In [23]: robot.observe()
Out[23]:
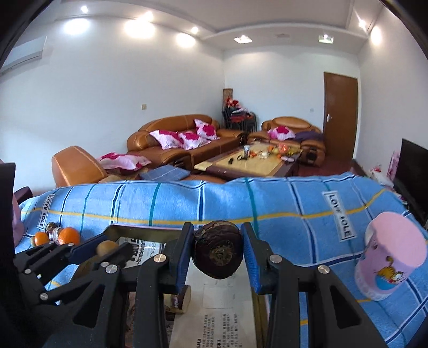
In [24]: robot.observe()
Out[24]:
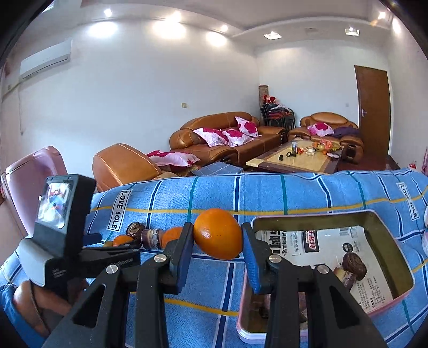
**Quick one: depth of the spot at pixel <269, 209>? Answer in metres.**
approximately 0.24 metres

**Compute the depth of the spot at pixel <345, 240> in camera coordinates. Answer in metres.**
approximately 0.18 metres

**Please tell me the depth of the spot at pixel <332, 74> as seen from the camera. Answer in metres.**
approximately 2.41 metres

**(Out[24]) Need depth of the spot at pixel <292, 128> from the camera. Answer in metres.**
approximately 3.47 metres

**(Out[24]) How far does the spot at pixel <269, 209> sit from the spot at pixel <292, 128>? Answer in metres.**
approximately 3.93 metres

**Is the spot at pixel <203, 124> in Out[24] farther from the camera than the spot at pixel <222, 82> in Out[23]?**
no

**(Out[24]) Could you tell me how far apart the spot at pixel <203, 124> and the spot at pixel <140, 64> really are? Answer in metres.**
approximately 1.41 metres

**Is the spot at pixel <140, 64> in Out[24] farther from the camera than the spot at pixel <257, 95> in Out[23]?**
no

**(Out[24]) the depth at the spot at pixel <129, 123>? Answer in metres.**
approximately 1.91 metres

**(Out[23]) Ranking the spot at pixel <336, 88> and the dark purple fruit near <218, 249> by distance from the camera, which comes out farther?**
the spot at pixel <336, 88>

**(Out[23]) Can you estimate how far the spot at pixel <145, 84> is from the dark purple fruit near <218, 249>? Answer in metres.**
approximately 2.90 metres

